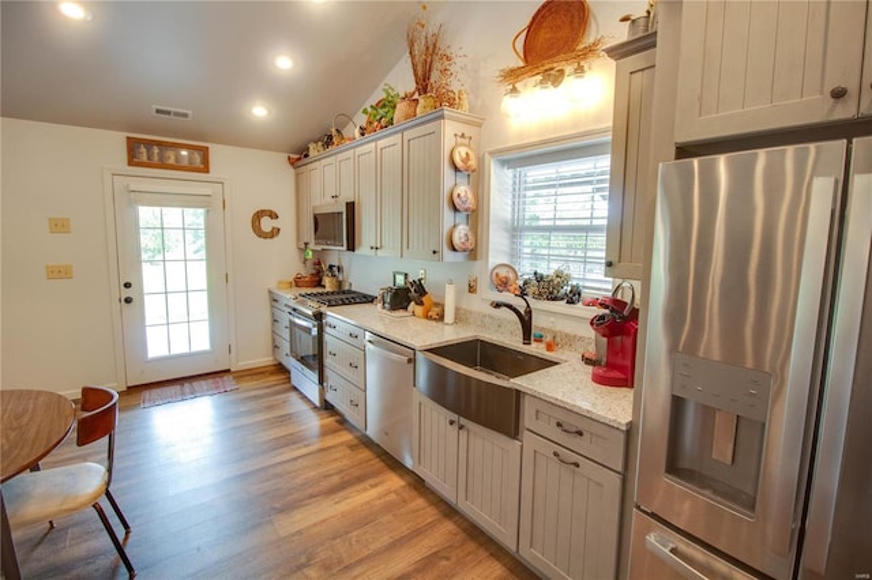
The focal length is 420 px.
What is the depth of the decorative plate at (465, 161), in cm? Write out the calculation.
Opposite edges: (463, 145), (463, 173)
Actual size ~ 18.4 cm
Size in the image = 173 - 145 = 28 px
Distance = focal length * actual size / size in the image = 420 * 18.4 / 28 = 276.0 cm
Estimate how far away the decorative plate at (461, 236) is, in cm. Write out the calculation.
Opposite edges: (462, 223), (462, 252)
Actual size ~ 19.4 cm
Size in the image = 252 - 223 = 29 px
Distance = focal length * actual size / size in the image = 420 * 19.4 / 29 = 281.0 cm
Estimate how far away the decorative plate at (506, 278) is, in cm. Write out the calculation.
Opposite edges: (504, 263), (504, 292)
Actual size ~ 19.7 cm
Size in the image = 292 - 263 = 29 px
Distance = focal length * actual size / size in the image = 420 * 19.7 / 29 = 285.3 cm
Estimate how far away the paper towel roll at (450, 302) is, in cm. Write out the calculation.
Opposite edges: (450, 281), (449, 324)
Actual size ~ 31.4 cm
Size in the image = sqrt((450 - 449)**2 + (324 - 281)**2) = 43 px
Distance = focal length * actual size / size in the image = 420 * 31.4 / 43 = 306.7 cm
